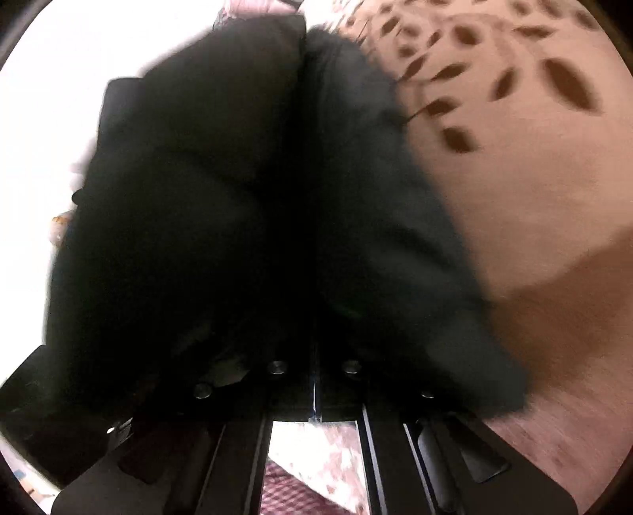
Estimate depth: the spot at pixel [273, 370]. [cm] 7.8
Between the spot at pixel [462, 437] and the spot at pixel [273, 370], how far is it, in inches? 2.6
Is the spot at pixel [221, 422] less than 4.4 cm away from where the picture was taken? no
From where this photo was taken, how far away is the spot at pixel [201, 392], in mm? 65
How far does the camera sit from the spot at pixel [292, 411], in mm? 66
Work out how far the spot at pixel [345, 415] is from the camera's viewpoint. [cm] 6.4
